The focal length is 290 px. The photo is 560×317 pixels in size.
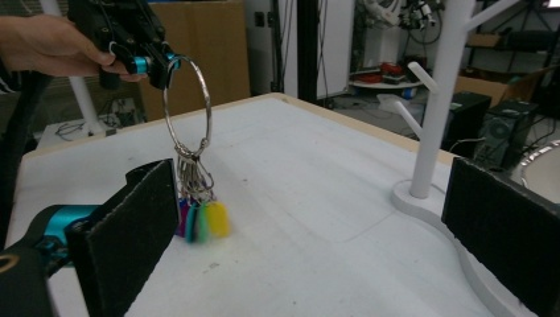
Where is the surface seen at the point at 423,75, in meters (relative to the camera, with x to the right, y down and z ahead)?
(0.123, -0.070, 0.244)

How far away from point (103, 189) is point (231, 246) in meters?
0.224

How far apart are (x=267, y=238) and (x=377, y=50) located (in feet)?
10.114

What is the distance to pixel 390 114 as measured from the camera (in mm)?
2418

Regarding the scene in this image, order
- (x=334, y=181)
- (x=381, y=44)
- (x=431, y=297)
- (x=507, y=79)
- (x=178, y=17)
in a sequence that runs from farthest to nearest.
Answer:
(x=381, y=44), (x=507, y=79), (x=178, y=17), (x=334, y=181), (x=431, y=297)

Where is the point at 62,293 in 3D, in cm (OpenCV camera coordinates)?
(-18.6, 11.6, 24.4)

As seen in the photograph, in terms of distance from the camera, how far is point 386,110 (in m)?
2.502

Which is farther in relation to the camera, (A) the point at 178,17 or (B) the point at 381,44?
(B) the point at 381,44

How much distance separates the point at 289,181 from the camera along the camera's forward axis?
0.388m

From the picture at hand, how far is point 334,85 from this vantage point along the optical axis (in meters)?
2.701

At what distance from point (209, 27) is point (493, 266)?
2.041 metres

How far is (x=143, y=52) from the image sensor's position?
0.862 ft

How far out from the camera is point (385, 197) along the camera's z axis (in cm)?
34.7

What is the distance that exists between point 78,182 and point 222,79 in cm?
173.2

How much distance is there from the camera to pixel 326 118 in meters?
0.591

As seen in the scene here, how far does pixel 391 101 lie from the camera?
267.8 centimetres

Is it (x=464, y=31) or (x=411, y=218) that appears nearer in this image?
(x=464, y=31)

